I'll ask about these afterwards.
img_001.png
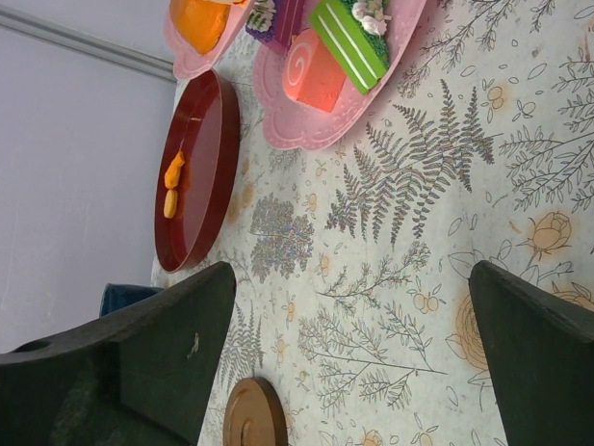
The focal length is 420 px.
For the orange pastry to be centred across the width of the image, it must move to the right.
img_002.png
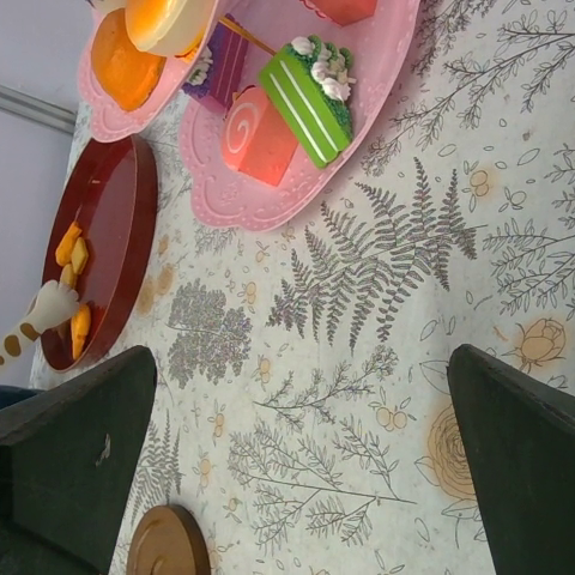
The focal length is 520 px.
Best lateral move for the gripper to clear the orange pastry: right.
